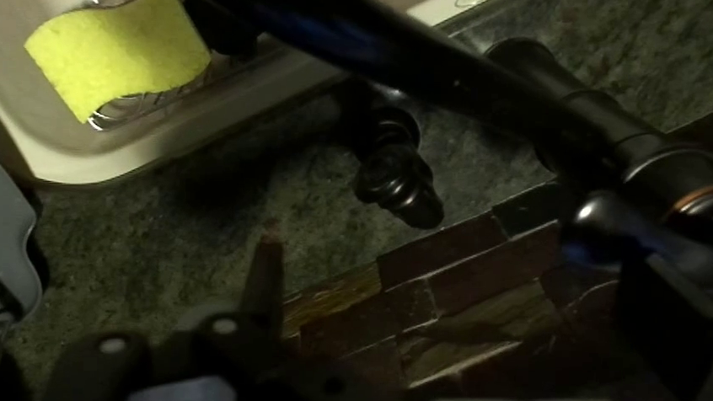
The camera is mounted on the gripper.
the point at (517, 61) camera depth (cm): 40.9
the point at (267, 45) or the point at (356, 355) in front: point at (356, 355)
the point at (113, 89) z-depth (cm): 46.0
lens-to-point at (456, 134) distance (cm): 45.4
